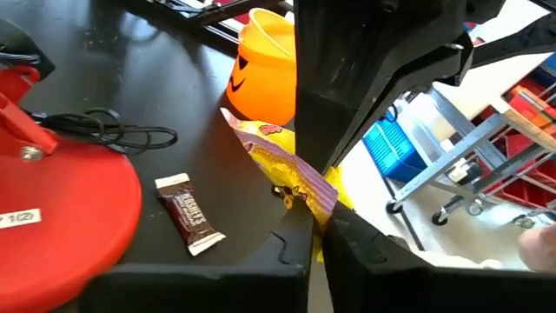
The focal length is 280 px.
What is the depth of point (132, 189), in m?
0.214
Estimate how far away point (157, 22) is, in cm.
45.7
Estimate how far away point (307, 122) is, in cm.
11.6
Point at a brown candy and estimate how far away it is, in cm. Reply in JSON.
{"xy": [188, 213], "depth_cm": 24.6}
